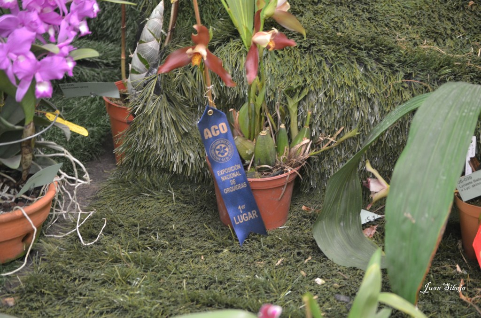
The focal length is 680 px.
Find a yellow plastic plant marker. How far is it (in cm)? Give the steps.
Pixel: (67, 123)
Edges: (45, 112), (88, 134)
Apparent size = √((88 − 45)² + (134 − 112)²) = 48 px
Real size ≈ 6.7 cm
Distance from the camera = focal length × real size / apparent size = 680 × 6.7 / 48 = 94.9 cm
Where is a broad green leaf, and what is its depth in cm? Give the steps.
Pixel: (349, 204)
Edges: (332, 260), (415, 97)
Apparent size = √((415 − 332)² + (260 − 97)²) = 183 px
Real size ≈ 25.2 cm
Distance from the camera = focal length × real size / apparent size = 680 × 25.2 / 183 = 93.6 cm
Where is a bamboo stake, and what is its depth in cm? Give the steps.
Pixel: (123, 44)
Edges: (122, 3), (124, 82)
Apparent size = √((124 − 122)² + (82 − 3)²) = 79 px
Real size ≈ 14.3 cm
Distance from the camera = focal length × real size / apparent size = 680 × 14.3 / 79 = 123.1 cm
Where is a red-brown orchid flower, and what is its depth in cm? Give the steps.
Pixel: (197, 56)
Edges: (172, 52), (235, 83)
Apparent size = √((235 − 172)² + (83 − 52)²) = 70 px
Real size ≈ 9.6 cm
Distance from the camera = focal length × real size / apparent size = 680 × 9.6 / 70 = 93.3 cm
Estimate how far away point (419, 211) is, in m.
0.730
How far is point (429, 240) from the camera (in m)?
0.720
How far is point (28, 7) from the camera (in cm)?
85.4
